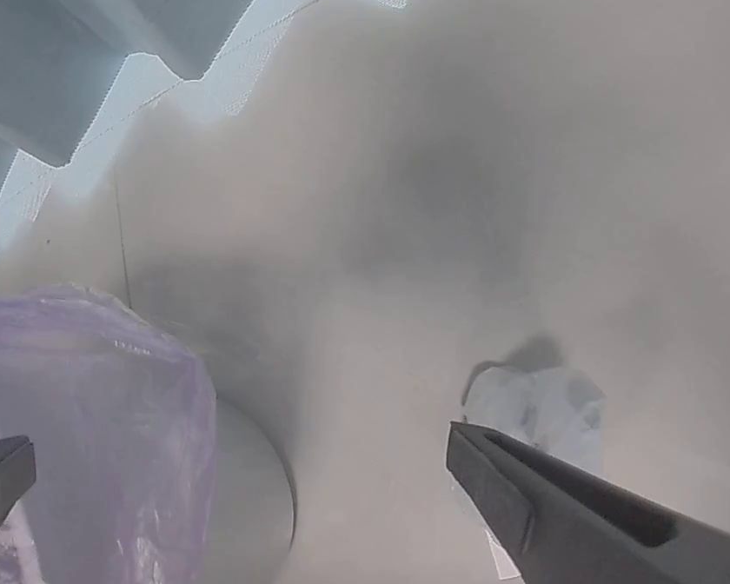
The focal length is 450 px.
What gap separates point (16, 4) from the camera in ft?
0.921

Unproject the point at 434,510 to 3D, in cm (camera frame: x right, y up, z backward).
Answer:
(5.2, -14.8, -30.4)

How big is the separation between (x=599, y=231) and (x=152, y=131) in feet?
1.413

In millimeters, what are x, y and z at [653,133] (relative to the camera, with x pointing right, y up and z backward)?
(217, 106, -302)

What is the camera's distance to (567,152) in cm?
31.7

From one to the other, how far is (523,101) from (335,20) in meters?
0.196

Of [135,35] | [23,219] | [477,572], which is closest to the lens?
[477,572]

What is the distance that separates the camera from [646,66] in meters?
0.308

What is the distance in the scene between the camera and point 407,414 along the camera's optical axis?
31.9 centimetres

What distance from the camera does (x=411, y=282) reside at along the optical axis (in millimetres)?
333

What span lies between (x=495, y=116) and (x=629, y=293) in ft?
0.521

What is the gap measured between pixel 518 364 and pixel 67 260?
46.1cm

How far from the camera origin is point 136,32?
12.98 inches

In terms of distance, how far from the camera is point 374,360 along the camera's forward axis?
33.1cm

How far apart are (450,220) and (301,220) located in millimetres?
120

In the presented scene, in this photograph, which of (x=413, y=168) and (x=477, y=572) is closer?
(x=477, y=572)

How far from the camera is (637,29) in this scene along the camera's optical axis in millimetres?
312

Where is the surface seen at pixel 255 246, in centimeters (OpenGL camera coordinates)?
(-9.1, 3.8, -37.1)

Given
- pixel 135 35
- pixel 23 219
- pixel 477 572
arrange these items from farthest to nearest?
pixel 23 219 → pixel 135 35 → pixel 477 572

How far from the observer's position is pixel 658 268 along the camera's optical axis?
0.953ft

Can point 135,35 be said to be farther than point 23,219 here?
No

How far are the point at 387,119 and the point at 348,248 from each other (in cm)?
11.3

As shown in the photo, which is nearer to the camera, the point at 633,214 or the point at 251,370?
the point at 633,214
